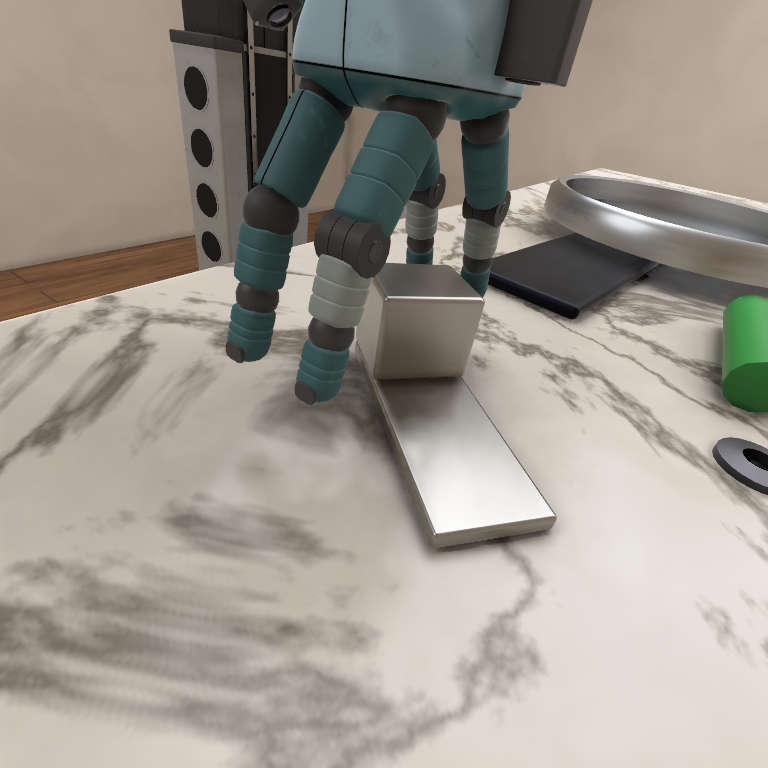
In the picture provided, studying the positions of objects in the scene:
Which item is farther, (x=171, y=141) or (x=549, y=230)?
(x=171, y=141)

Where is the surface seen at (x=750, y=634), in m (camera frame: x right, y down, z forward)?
(0.118, 0.081, 0.138)

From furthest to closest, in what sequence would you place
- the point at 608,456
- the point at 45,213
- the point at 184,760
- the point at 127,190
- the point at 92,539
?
1. the point at 127,190
2. the point at 45,213
3. the point at 608,456
4. the point at 92,539
5. the point at 184,760

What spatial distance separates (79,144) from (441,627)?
8.200 feet

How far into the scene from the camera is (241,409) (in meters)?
0.193

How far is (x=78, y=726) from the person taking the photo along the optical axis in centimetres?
9.8

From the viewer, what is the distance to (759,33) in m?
1.884

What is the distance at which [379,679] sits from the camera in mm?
114

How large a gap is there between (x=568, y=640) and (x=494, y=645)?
0.077ft

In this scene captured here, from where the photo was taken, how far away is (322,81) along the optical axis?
137 mm

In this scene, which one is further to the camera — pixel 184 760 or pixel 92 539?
pixel 92 539

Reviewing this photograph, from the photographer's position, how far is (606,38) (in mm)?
2175

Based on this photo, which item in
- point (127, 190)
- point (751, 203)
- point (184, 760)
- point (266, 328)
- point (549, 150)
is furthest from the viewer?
point (549, 150)

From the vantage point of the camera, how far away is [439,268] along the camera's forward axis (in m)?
0.224

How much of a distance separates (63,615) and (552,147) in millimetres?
2989

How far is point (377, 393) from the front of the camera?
204mm

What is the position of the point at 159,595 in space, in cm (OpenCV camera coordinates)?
(-6.5, 6.1, 12.4)

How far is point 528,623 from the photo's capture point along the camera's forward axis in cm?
13.1

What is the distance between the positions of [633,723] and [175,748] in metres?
0.114

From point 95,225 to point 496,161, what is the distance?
2481 mm

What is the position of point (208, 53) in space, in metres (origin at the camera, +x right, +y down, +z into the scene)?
(-0.259, -0.489, 0.634)

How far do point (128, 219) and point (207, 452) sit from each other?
2525mm
